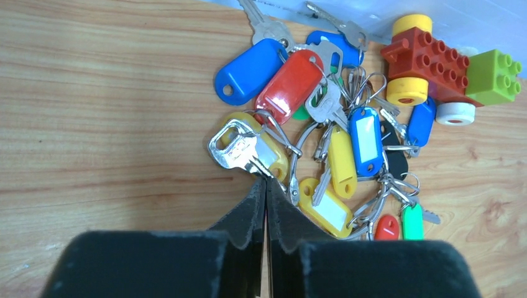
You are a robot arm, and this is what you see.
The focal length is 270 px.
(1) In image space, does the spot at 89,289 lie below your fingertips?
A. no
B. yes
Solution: B. yes
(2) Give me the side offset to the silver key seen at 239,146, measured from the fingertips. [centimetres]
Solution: left by 1.3 centimetres
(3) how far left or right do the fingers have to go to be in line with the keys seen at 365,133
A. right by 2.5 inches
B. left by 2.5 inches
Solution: A. right by 2.5 inches
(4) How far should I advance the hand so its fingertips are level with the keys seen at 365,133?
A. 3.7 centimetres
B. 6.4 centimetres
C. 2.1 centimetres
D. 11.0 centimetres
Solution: A. 3.7 centimetres
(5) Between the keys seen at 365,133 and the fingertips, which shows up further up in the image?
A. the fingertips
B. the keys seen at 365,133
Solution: B. the keys seen at 365,133
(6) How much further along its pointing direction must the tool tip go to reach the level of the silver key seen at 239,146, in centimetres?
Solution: 0.8 centimetres
